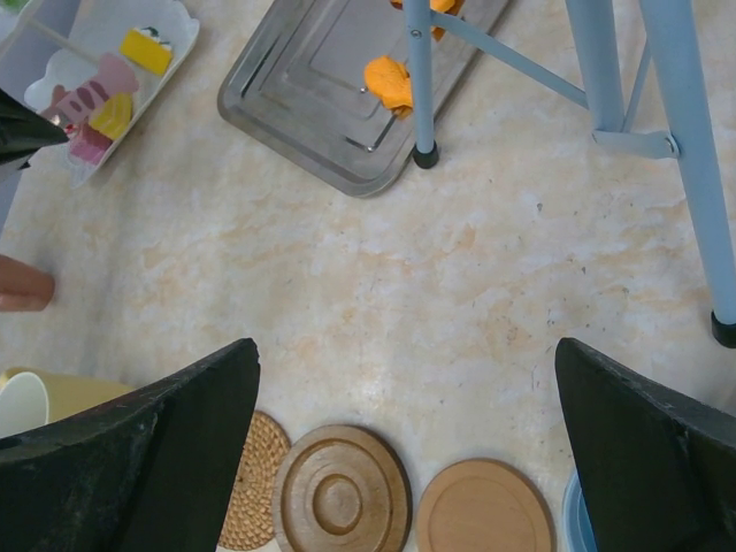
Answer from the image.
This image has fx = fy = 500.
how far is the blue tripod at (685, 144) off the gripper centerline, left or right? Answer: right by 10.1 cm
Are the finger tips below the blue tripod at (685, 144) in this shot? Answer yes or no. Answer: yes
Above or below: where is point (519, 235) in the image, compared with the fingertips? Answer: above
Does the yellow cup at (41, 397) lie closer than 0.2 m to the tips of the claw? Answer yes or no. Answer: no
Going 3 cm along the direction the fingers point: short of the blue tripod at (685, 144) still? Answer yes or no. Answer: yes
